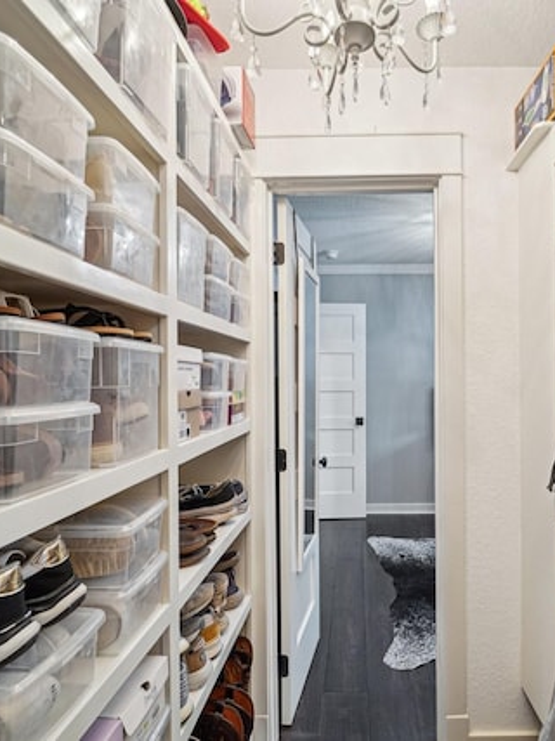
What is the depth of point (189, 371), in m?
1.22
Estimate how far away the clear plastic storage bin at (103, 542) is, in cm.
89.6
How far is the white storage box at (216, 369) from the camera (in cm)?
149.4
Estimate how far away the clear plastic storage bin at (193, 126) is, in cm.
123.7
